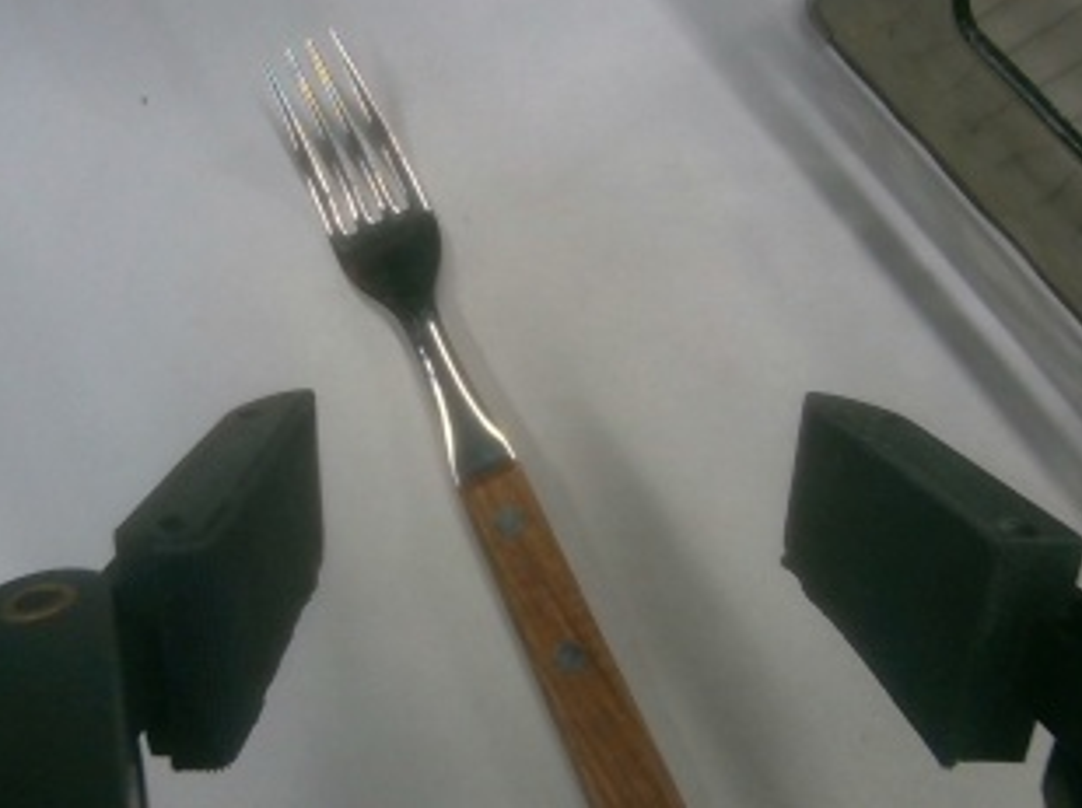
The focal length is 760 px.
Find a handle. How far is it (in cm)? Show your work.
Pixel: (604, 729)
Opposite edges: (533, 661), (596, 631)
Size in pixels = √((596 − 533)² + (661 − 631)²) = 70 px
Actual size ≈ 1.4 cm
Distance from the camera = focal length × actual size ÷ size in pixels = 760 × 1.4 ÷ 70 = 15.2 cm
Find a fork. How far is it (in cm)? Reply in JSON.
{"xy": [379, 222], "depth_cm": 17.5}
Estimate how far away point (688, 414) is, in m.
0.158
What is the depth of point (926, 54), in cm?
14.7
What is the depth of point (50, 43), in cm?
19.9
